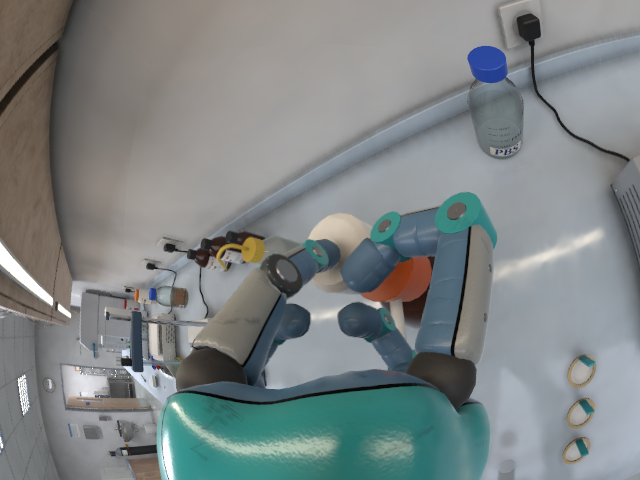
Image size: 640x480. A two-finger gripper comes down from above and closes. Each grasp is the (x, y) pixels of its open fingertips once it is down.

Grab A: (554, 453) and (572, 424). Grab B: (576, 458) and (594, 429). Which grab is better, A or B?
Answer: B

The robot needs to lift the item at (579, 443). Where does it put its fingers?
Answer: [[562, 479], [588, 430]]

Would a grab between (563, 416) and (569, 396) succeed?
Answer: No

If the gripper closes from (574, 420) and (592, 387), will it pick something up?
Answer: Yes

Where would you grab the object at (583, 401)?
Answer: [[583, 414], [588, 394]]

